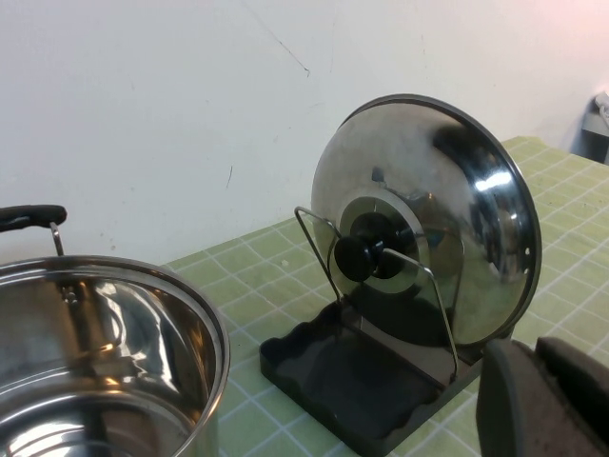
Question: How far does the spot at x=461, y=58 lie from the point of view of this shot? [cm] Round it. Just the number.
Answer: 79

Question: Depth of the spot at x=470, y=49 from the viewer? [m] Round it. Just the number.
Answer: 0.79

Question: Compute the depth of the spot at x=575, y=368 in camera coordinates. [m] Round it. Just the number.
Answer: 0.10

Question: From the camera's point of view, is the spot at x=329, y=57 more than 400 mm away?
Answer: yes

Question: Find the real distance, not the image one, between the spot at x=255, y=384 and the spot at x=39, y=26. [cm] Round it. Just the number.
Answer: 34

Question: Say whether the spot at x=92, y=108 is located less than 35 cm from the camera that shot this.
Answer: no

